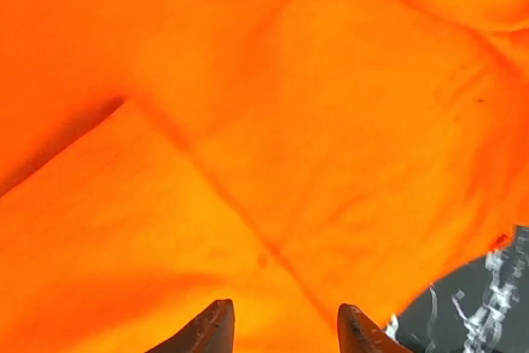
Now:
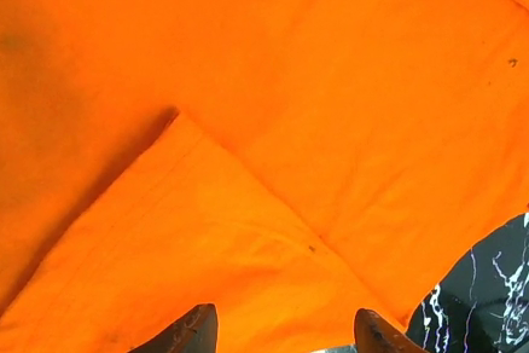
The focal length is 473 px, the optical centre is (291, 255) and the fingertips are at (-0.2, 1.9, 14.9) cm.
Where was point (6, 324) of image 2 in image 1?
out of view
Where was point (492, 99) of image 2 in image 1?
[458, 135]
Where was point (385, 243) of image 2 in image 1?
[342, 266]
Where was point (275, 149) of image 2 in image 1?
[230, 152]
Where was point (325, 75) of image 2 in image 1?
[288, 85]
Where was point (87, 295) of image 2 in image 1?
[6, 279]
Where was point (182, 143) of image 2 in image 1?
[128, 131]
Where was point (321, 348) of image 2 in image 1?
out of view
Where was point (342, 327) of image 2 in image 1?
[289, 348]
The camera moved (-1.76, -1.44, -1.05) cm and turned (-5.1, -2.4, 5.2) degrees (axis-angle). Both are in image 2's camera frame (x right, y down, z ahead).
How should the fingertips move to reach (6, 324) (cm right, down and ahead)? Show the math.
In image 1: out of view, so can't triangulate
Estimated depth ≈ 19.0 cm
Right of the camera ≈ -11.6 cm
Down from the camera ≈ 2.8 cm
Offset = (right, down, depth) - fingertips = (-11.6, 2.8, 19.0) - (-0.2, 1.9, 14.9) = (-11.4, 0.9, 4.1) cm
Would the fingertips close on that exact spot? no
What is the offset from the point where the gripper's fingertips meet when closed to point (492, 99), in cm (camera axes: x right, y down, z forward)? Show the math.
In image 1: (458, 135)
Lens distortion: small
With the camera's turn undone = (458, 135) rotated by (5.1, 2.4, -5.2) degrees = (472, 70)
Disparity in y = 70 - 99 = -29 px
Pixels from centre = 70 - 255 = -185 px
Depth = (focal length * move down - pixels from centre * move ahead) / disparity = (473 * (-1.44) - (-185) * (-1.05)) / (-29) = (-681.12 - 194.25) / (-29) = -875.37 / (-29) = 30.2 cm
Right of the camera ≈ 12.9 cm
Down from the camera ≈ -10.1 cm
Offset = (right, down, depth) - fingertips = (12.9, -10.1, 30.2) - (-0.2, 1.9, 14.9) = (13.1, -12.0, 15.3) cm
Would the fingertips close on that exact spot? no
